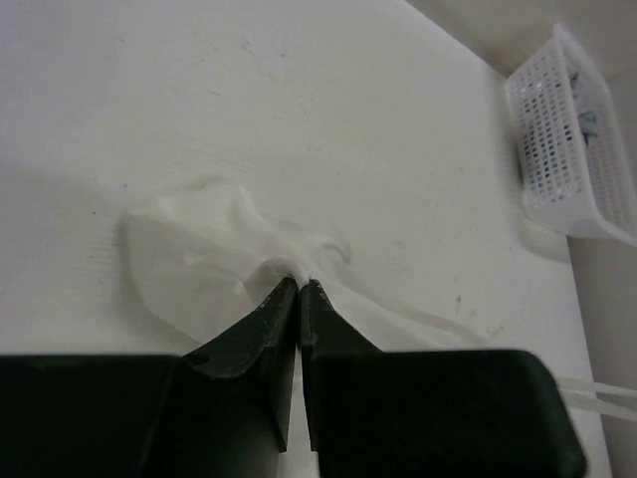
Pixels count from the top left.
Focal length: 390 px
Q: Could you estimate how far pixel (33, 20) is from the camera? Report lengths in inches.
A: Around 10.0 inches.
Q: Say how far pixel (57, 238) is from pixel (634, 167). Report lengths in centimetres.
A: Just about 90.0 centimetres.
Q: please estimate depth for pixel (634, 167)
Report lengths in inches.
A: About 27.9 inches.
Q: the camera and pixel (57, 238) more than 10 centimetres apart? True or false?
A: true
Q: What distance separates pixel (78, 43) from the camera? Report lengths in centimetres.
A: I'd say 26.7 centimetres.
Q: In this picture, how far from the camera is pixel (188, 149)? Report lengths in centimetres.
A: That's 30.1 centimetres.
